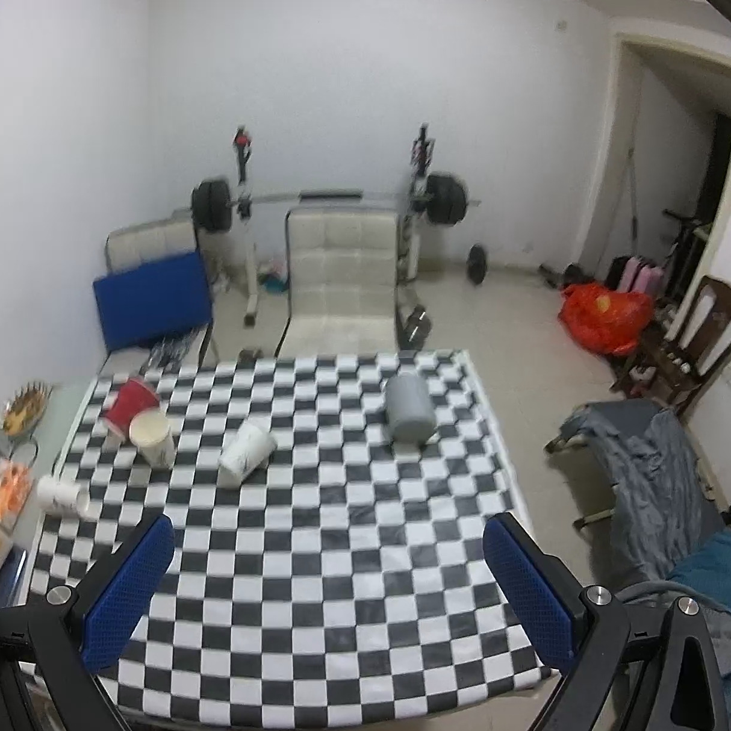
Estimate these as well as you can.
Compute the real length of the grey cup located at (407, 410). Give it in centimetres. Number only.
13.3

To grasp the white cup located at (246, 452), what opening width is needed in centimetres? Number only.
6.4

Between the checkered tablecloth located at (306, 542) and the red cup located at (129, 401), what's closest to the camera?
checkered tablecloth

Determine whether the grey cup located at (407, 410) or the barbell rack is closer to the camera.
grey cup

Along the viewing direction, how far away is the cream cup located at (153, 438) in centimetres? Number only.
57.4

